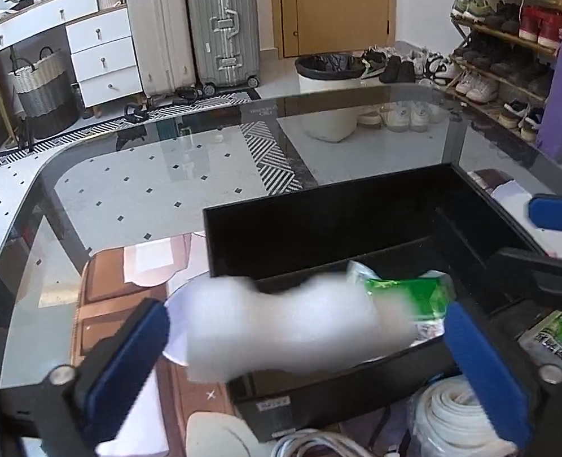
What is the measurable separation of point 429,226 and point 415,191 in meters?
0.04

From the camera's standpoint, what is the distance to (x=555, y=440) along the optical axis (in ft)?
0.14

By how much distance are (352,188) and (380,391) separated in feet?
0.41

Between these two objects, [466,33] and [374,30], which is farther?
[374,30]

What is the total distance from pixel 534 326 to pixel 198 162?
375 mm

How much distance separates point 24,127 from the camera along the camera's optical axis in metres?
1.58

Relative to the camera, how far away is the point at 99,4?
1.27m

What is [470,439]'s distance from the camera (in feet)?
0.39

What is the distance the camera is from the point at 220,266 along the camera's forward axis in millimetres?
187

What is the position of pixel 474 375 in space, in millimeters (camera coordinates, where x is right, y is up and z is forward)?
(56, -45, 84)

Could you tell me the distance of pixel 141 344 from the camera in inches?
3.49

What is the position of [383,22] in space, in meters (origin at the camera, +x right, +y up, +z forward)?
(0.740, 1.515, 2.161)

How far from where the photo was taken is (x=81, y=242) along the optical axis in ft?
0.98

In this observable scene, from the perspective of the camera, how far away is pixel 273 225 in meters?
0.22

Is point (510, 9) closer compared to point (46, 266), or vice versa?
point (46, 266)

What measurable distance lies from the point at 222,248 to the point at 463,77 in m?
1.89

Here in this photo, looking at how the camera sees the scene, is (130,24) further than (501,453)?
Yes
